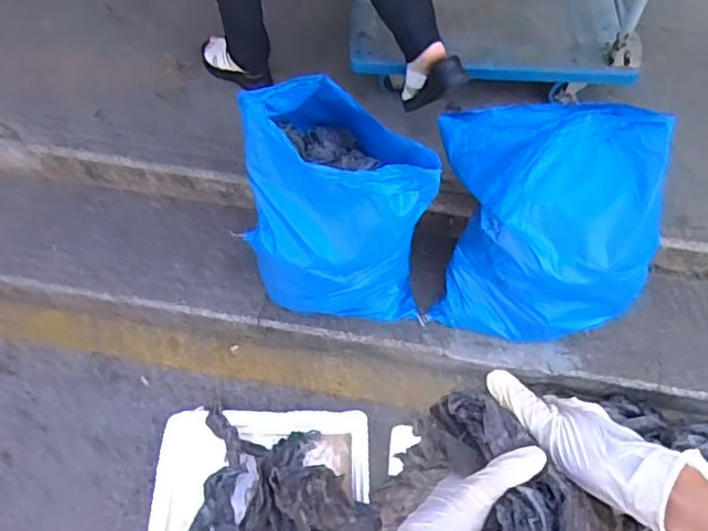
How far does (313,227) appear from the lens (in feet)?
3.985

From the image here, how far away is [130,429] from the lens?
59.67 inches

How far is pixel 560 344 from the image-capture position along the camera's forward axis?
4.809 ft

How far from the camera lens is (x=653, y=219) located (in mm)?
1199

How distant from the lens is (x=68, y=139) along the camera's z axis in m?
1.631

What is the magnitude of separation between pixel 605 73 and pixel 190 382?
4.014 feet

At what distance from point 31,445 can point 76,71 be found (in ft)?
3.228

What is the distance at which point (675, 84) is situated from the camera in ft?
5.685

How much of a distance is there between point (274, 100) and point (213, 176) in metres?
0.465

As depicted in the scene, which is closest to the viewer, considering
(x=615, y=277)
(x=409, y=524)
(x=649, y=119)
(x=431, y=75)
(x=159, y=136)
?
(x=409, y=524)

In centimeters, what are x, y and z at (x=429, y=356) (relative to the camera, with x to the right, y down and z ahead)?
(17.4, 20.9, 152.0)

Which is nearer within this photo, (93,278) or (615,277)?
(615,277)

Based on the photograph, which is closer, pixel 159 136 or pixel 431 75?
pixel 431 75

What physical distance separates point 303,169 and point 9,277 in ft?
2.927

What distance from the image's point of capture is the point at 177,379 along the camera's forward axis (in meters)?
1.574

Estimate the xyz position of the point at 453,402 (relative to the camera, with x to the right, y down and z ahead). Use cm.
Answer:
(6.9, 9.6, 46.0)

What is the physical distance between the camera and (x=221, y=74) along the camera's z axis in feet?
5.736

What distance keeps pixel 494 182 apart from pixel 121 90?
103.7 cm

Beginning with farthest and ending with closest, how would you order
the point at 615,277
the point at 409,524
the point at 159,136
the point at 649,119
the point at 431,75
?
the point at 159,136 → the point at 431,75 → the point at 615,277 → the point at 649,119 → the point at 409,524

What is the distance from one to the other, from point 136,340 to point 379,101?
85.9 centimetres

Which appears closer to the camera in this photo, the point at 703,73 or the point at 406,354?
the point at 406,354

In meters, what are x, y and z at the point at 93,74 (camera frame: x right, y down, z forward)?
(-0.704, -0.517, 1.786)

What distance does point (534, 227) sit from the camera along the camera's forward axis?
123.1 cm
